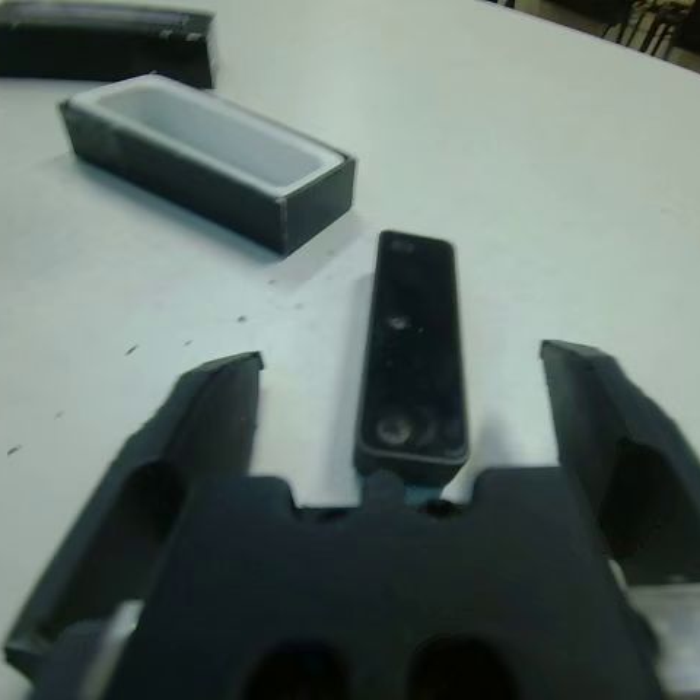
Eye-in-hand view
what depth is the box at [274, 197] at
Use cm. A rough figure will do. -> around 14 cm
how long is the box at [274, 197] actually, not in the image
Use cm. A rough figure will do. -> around 11 cm
